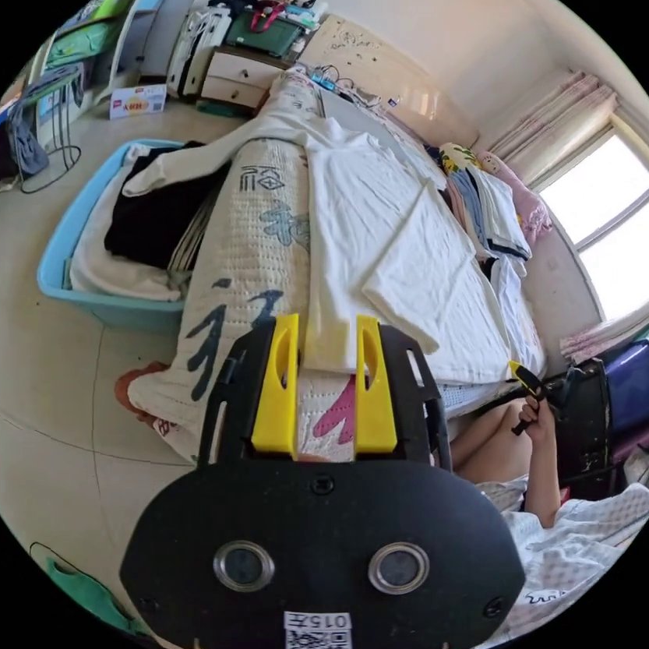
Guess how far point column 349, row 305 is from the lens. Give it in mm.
Roughly 257 mm.
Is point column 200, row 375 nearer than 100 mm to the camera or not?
no
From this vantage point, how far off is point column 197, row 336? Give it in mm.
Roughly 205 mm from the viewpoint.
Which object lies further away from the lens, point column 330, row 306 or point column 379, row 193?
Point column 379, row 193.
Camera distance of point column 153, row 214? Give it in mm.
Approximately 425 mm.
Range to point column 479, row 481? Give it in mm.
Roughly 395 mm from the viewpoint.
